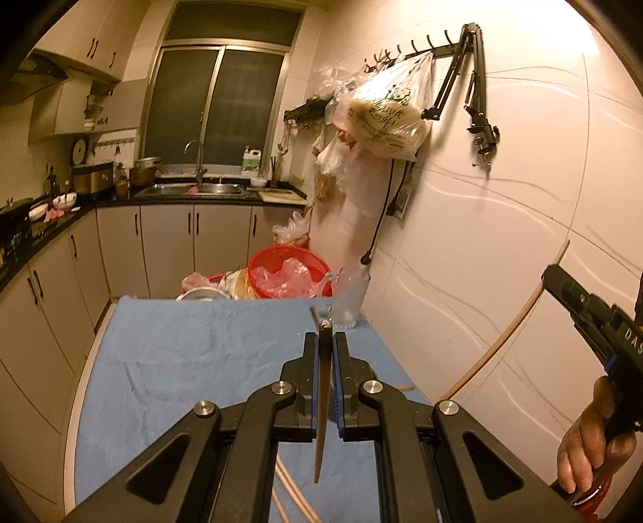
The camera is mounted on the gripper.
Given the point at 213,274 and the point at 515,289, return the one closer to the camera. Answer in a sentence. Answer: Between the point at 515,289 and the point at 213,274, the nearer to the camera turns out to be the point at 515,289.
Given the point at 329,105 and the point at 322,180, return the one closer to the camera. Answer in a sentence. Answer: Between the point at 322,180 and the point at 329,105, the nearer to the camera turns out to be the point at 329,105.
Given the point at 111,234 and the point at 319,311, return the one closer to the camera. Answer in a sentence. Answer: Between the point at 319,311 and the point at 111,234, the nearer to the camera turns out to be the point at 319,311.
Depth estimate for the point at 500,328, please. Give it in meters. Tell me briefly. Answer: The camera depth at the point at 500,328 is 0.409 m.
